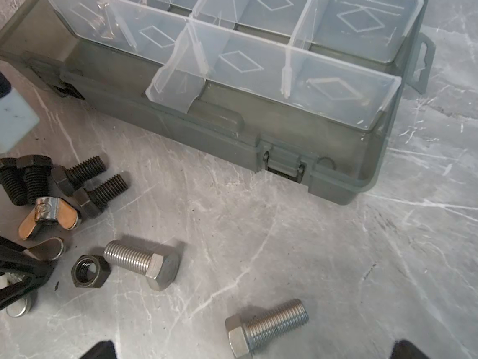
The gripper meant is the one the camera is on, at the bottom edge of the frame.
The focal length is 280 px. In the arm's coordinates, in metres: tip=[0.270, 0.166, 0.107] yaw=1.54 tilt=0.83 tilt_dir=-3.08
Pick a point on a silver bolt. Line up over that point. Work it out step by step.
Silver bolt: pixel (266, 329)
Where the gripper would land: (262, 334)
Gap right in the image ≈ 0.003 m
Gap up in the image ≈ 0.002 m
Image right, in the arm's axes = (cos(yaw), sin(yaw)) = (cos(1.54), sin(1.54)) = (0.031, 1.000)
Image up, in the arm's axes = (-sin(yaw), cos(yaw)) = (-1.000, 0.031)
Move = gap right · image right + gap up · image up = 0.003 · (0.031, 1.000) + 0.002 · (-1.000, 0.031) = (-0.002, 0.003) m
New position = tip + move = (0.270, 0.166) + (-0.002, 0.003) = (0.268, 0.169) m
Distance to move = √((-0.002)² + 0.003²) = 0.004 m
Lined up before moving (within 0.02 m)? 0.004 < 0.02, so yes
